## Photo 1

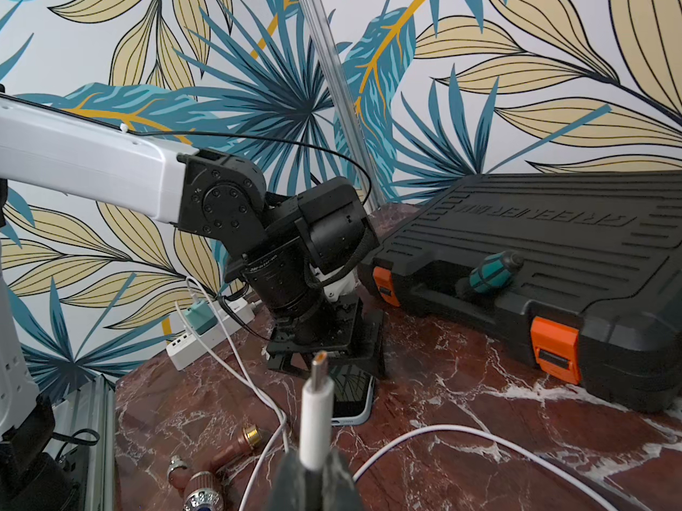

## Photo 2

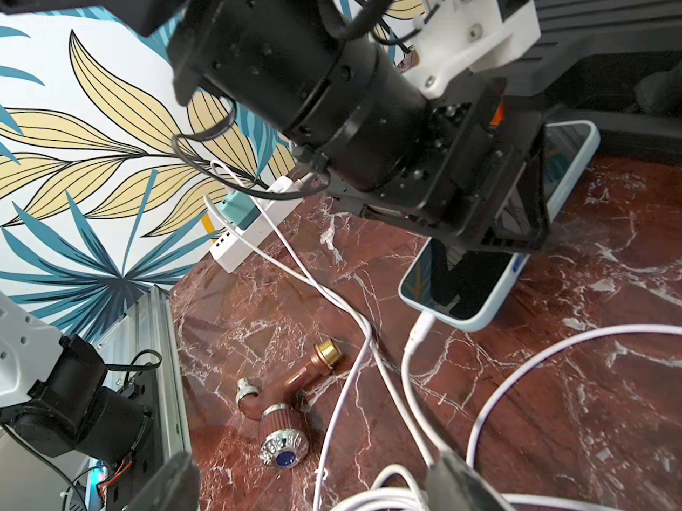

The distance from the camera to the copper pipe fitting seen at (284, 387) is 32 cm.
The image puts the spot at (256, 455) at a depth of 31 cm.
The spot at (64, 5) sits 12 cm from the camera.
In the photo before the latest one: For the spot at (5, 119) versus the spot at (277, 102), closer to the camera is the spot at (5, 119).
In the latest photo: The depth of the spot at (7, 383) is 28 cm.
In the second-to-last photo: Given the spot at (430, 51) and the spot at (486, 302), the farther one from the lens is the spot at (430, 51).
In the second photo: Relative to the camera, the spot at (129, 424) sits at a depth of 38 cm.
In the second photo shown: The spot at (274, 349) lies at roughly 38 cm from the camera.
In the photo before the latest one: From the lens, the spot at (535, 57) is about 53 cm away.
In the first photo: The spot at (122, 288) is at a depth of 69 cm.
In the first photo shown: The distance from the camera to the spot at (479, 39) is 58 cm.
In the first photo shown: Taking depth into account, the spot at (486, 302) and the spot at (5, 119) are 44 cm apart.
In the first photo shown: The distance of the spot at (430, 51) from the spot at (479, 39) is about 10 cm.
